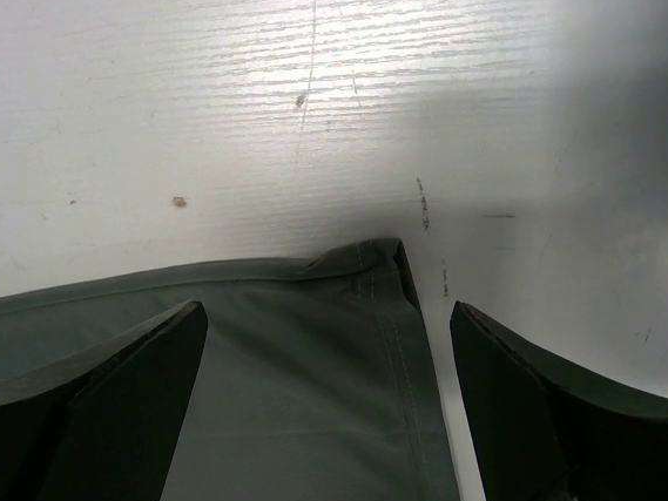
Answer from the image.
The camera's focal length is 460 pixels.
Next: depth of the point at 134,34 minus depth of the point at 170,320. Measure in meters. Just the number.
0.072

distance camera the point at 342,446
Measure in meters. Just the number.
0.242

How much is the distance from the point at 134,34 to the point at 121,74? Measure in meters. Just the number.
0.018

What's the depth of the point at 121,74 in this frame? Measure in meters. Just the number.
0.202

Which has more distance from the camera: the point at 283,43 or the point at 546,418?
point at 283,43

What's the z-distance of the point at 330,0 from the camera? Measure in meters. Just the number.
0.179

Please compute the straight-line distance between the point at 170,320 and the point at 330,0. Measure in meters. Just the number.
0.135

